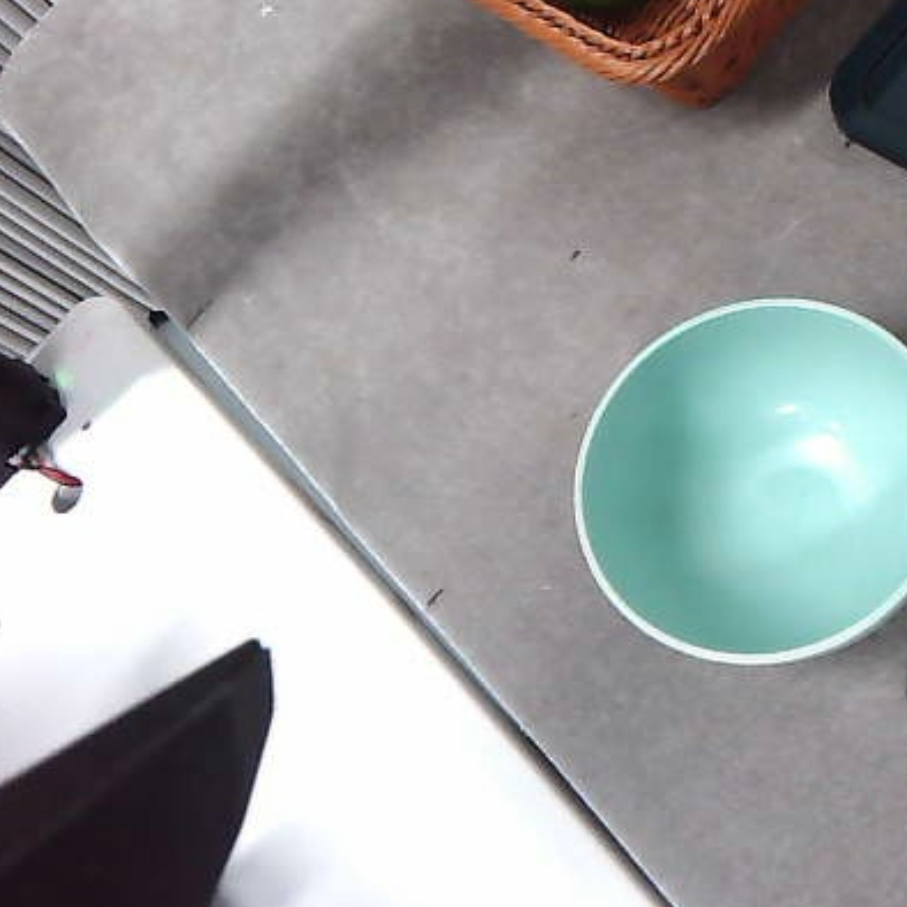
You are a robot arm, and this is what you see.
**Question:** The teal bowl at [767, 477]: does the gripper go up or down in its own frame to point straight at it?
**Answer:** down

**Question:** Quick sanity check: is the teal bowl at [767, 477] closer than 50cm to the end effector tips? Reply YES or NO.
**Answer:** YES

